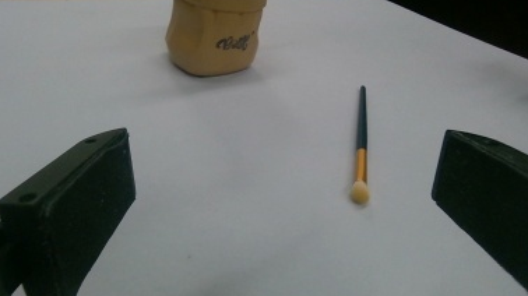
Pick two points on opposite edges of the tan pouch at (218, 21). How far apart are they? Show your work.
True size ~ 7.3 cm
Edges: (172, 15), (258, 28)
Size in pixels = sqrt((258 - 172)**2 + (28 - 15)**2) = 87 px
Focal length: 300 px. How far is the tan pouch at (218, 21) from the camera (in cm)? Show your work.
Depth = focal length * true size / size in pixels = 300 * 7.3 / 87 = 25.2 cm
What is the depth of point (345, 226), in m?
0.17
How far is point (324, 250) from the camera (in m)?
0.16
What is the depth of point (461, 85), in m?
0.36
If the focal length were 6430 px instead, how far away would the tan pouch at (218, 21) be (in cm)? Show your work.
Depth = focal length * true size / size in pixels = 6430 * 7.3 / 87 = 539.5 cm
